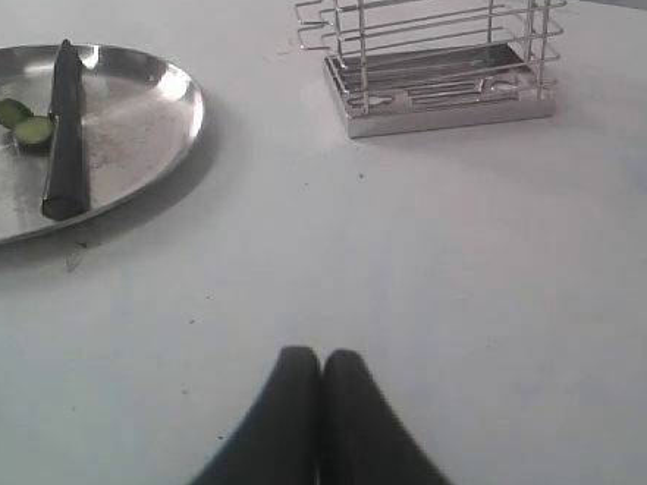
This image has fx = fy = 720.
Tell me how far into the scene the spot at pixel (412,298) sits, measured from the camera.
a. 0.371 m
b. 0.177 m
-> a
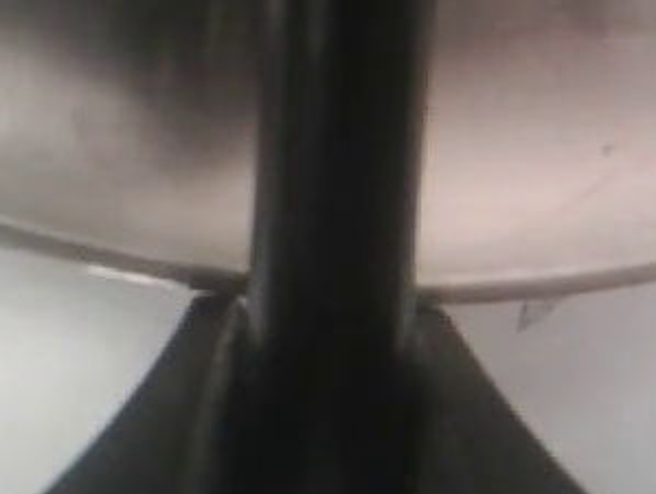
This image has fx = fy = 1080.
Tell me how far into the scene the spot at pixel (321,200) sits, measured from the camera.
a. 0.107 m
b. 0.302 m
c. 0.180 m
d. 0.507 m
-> a
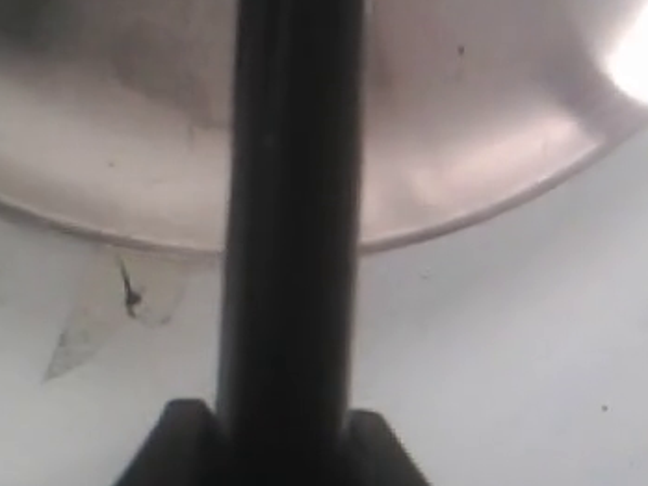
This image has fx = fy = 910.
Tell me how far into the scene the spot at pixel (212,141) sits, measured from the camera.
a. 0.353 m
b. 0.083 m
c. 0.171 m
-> c
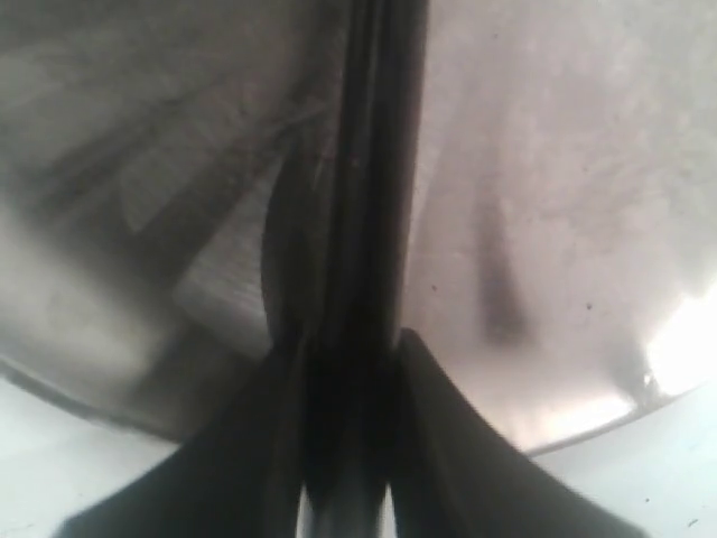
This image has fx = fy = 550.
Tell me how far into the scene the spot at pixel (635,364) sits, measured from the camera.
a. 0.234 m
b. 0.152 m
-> b
